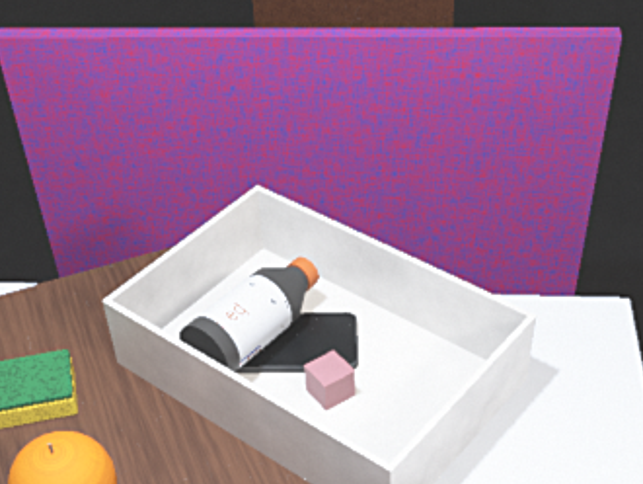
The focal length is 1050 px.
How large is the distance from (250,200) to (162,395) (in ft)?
0.682

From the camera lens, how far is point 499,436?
2.801 ft

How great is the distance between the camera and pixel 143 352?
0.886 meters

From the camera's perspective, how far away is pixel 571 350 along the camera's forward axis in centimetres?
92.7

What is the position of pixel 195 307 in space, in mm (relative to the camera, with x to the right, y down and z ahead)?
(-118, 61, 979)

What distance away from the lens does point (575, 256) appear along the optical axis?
131.7 centimetres

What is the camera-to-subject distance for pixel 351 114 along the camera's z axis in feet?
3.973

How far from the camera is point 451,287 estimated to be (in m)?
0.894

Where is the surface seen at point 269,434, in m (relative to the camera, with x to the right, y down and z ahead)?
(-0.041, 0.151, 0.819)

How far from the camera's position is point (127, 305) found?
90.5cm

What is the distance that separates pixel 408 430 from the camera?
855mm

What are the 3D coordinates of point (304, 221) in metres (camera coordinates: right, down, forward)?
(-0.015, -0.018, 0.976)

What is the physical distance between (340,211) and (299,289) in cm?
39.0

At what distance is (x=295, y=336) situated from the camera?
933 mm
